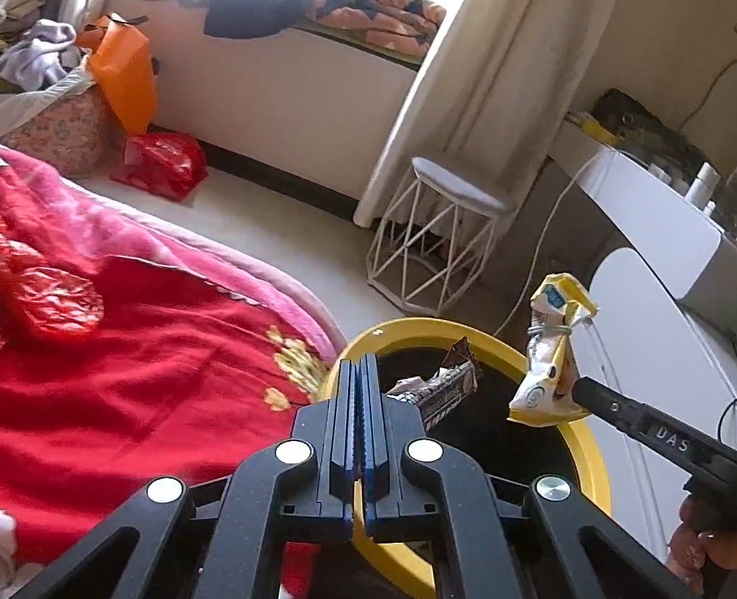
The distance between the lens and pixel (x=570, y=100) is 113.7 cm.
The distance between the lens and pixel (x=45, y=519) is 13.2 cm.
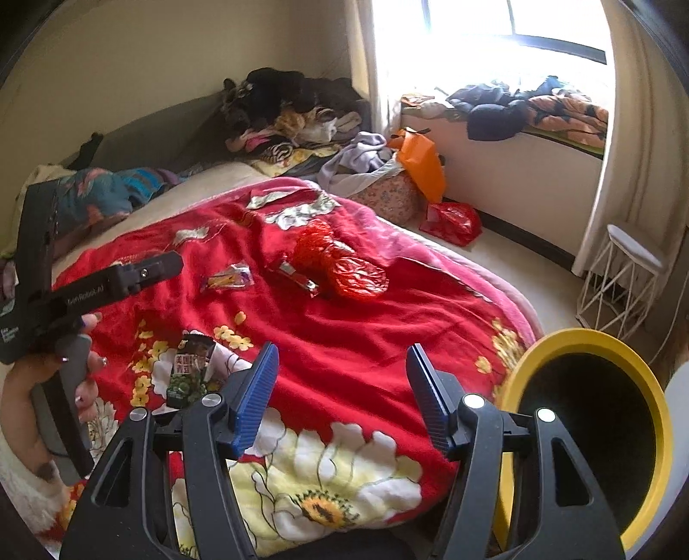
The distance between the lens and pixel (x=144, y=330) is 28.6 cm.
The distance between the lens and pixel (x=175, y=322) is 26.8 cm.
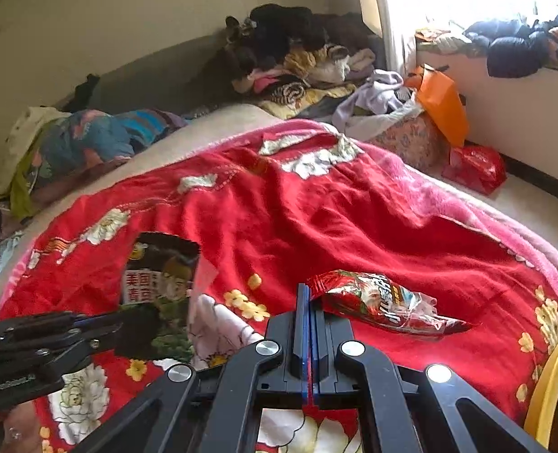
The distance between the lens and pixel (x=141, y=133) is 135.6 cm.
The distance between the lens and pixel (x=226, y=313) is 23.3 cm.
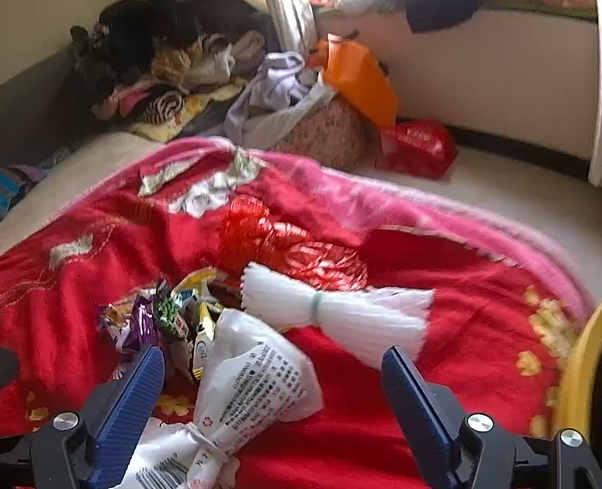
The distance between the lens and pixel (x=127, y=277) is 36.8 cm.
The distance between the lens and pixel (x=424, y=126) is 144.9 cm.
